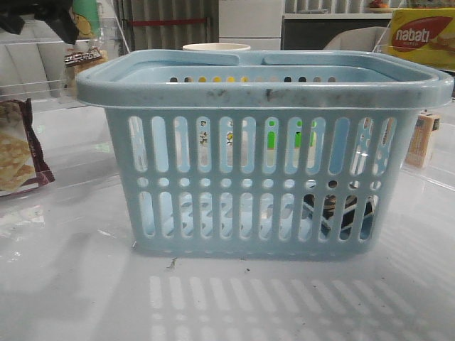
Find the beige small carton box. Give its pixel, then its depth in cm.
(429, 123), 52.3 cm
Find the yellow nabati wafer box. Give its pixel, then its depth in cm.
(427, 36), 58.5 cm
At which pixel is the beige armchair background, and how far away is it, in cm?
(367, 40), 162.8 cm
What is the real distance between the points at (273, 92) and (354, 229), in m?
0.164
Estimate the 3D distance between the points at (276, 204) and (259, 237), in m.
0.042
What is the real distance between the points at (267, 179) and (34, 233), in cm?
28.0
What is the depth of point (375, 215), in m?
0.333
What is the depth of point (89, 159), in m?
0.610
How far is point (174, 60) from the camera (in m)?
0.470
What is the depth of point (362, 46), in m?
1.620
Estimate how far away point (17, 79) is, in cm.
145.7
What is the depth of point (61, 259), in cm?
36.1
